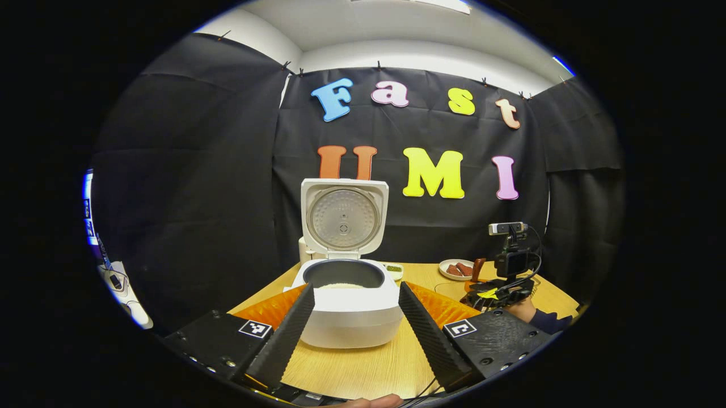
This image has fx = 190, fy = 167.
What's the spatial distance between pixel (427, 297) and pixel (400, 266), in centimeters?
65.6 cm
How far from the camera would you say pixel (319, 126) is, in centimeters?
91.4 cm
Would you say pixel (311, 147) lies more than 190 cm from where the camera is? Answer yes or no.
no
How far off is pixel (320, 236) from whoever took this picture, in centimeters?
47.3 cm
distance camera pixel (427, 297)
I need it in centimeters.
11.1 cm
